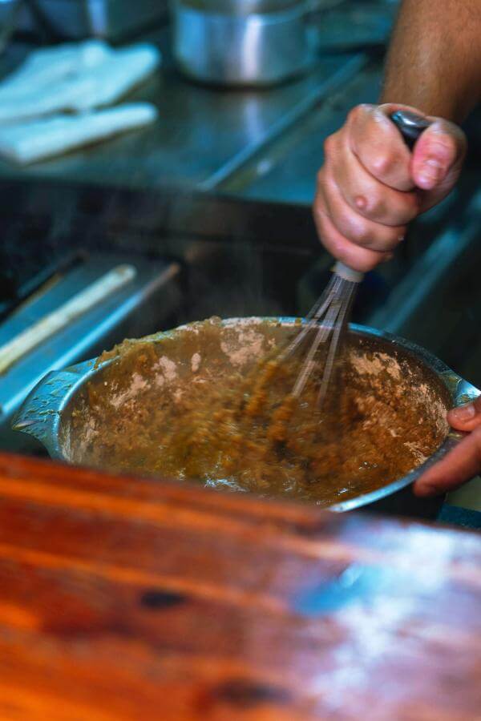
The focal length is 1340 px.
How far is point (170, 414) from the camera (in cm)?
94.1
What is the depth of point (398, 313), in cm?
129.3
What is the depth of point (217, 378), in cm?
94.4
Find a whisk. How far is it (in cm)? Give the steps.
Position in the image: (337, 300)
Opposite edges: (299, 396), (412, 113)
Size in pixels = √((412 − 299)² + (396 − 113)²) = 305 px
Real size ≈ 21.3 cm
Depth = focal length × real size / size in pixels = 1340 × 21.3 / 305 = 93.6 cm
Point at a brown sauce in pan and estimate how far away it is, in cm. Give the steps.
Position in the image: (254, 423)
Opposite edges: (74, 410), (443, 433)
Size in pixels = √((443 − 74)² + (433 − 410)²) = 370 px
Real size ≈ 25.3 cm
Depth = focal length × real size / size in pixels = 1340 × 25.3 / 370 = 91.6 cm
